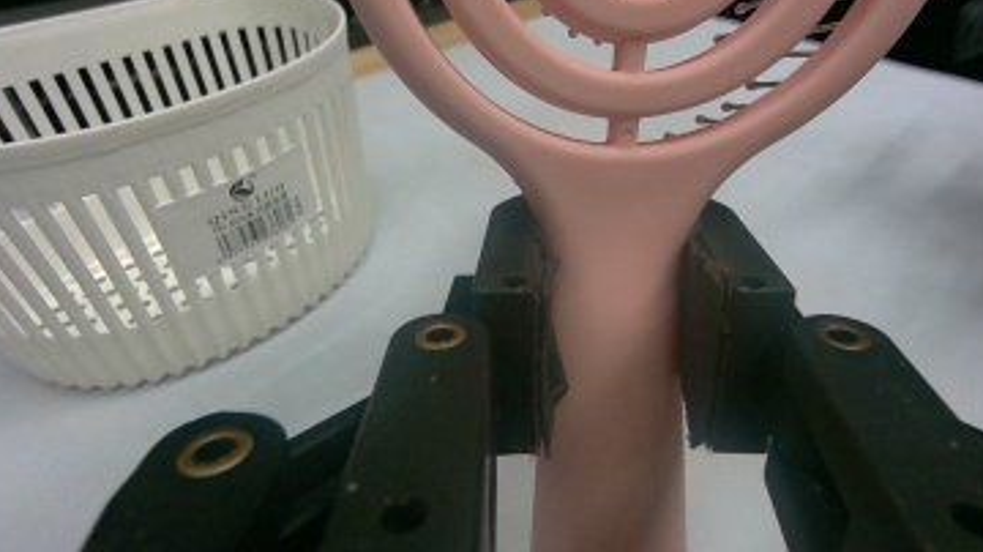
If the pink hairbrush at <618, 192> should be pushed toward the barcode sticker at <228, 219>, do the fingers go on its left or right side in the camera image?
right
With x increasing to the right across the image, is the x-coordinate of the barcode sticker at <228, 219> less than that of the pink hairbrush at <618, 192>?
yes
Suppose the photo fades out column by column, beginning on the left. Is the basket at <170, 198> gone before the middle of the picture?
yes
